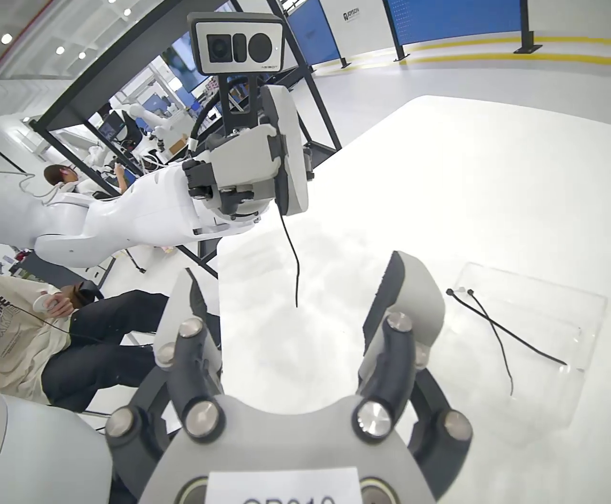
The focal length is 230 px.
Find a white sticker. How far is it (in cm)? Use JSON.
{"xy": [321, 485], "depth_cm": 4.9}
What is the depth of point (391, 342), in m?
0.072
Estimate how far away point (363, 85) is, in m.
2.422
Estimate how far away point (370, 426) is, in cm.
5.5
